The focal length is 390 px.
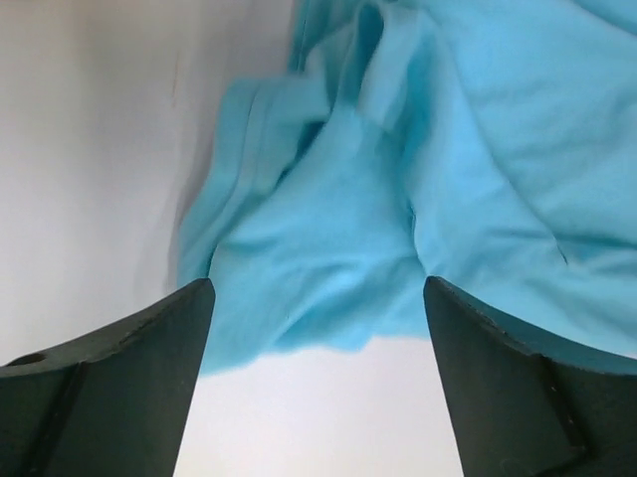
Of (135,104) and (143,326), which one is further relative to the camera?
(135,104)

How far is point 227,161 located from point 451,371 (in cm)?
13.1

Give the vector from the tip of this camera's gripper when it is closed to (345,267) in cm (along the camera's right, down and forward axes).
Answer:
(1.6, 0.0, 6.9)

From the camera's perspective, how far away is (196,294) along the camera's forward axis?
0.13m

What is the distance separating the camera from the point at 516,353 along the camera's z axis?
80 millimetres

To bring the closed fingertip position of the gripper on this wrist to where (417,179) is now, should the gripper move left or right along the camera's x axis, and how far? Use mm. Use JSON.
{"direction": "right", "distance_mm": 50}

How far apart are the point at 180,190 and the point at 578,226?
236mm

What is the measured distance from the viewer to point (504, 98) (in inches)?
7.75

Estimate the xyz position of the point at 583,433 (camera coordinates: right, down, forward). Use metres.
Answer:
(0.042, 0.032, 0.061)

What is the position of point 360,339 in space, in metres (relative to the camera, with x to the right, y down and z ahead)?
(0.026, 0.065, 0.246)

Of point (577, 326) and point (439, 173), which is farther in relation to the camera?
point (577, 326)

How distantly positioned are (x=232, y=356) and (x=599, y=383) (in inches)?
8.18

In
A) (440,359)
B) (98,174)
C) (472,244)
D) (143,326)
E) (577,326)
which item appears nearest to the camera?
(143,326)

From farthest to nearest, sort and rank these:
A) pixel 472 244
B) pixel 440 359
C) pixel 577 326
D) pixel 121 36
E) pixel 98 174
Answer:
pixel 577 326 → pixel 472 244 → pixel 98 174 → pixel 121 36 → pixel 440 359

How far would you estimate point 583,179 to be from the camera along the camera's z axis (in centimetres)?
22.6

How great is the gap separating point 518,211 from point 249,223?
0.509 feet

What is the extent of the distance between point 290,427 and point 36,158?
0.23 m

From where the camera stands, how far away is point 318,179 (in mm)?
187

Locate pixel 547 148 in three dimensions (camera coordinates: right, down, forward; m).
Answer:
(0.126, -0.048, 0.214)

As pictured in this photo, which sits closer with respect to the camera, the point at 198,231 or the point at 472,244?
the point at 198,231

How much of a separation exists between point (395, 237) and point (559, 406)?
0.15m

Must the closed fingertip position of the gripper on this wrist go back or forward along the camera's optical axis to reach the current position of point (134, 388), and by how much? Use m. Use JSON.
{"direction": "back", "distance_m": 0.063}

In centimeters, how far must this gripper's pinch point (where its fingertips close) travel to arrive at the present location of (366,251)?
7.0

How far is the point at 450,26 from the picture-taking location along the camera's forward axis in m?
0.18

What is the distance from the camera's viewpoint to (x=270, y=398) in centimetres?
26.7

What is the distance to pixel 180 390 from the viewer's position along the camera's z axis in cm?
11.4

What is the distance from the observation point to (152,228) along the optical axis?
202mm
